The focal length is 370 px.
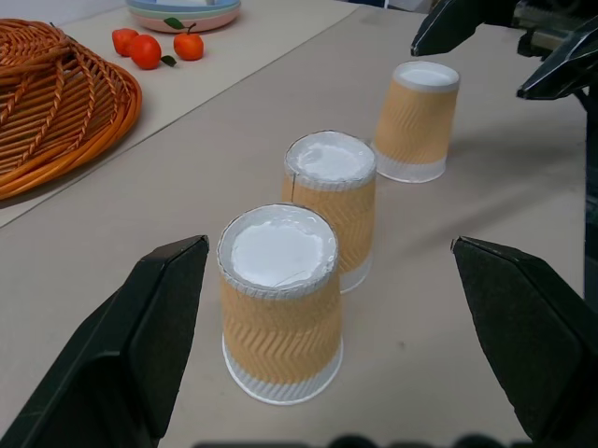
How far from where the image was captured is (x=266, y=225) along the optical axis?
0.169m

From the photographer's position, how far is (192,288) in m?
0.088

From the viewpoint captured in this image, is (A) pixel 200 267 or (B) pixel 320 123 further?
(B) pixel 320 123

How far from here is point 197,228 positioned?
27.7 centimetres

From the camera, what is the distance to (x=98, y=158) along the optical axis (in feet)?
1.110

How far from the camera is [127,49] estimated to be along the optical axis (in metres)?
0.497

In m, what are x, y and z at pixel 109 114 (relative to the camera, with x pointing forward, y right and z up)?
(0.346, -0.177, 0.102)

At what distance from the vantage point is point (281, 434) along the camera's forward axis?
0.577 feet

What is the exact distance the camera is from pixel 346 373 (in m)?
0.198

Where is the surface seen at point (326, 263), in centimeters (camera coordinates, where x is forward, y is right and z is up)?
(15.3, 1.2, -1.7)

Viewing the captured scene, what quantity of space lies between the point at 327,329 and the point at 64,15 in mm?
710

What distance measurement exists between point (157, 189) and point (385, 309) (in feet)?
0.681

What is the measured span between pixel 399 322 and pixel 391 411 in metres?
0.053

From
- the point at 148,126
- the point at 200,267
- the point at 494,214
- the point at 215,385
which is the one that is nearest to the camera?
the point at 200,267

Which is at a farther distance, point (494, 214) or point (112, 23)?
point (112, 23)

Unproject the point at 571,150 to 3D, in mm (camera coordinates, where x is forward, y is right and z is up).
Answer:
(355, 267, 70)

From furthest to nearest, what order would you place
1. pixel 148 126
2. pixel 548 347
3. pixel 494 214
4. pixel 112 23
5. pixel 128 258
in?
pixel 112 23 > pixel 148 126 > pixel 494 214 > pixel 128 258 > pixel 548 347

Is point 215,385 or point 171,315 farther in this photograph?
point 215,385

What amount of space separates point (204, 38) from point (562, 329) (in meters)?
0.629

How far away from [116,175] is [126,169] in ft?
0.034

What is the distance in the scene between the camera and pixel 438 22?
19.8cm

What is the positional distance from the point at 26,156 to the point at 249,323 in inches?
9.88

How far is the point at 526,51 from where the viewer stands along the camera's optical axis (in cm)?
22.1
